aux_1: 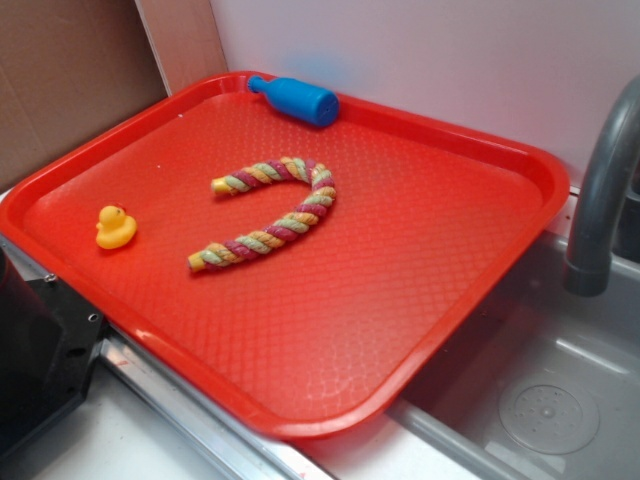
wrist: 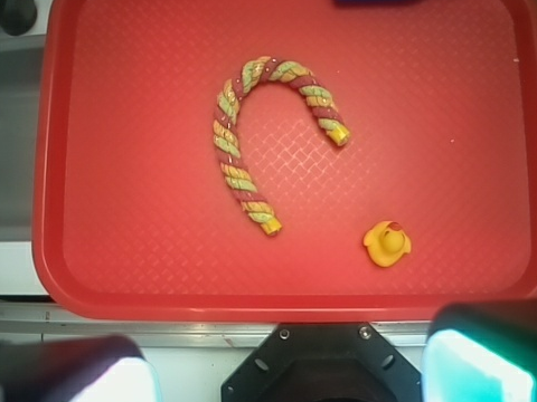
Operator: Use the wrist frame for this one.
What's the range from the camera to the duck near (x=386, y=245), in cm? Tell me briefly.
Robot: From the lens, the duck near (x=386, y=245) is about 27.1 centimeters away.
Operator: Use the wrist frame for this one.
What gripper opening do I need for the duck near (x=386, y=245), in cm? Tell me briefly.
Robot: For the duck near (x=386, y=245), the width is 3.3 centimeters.
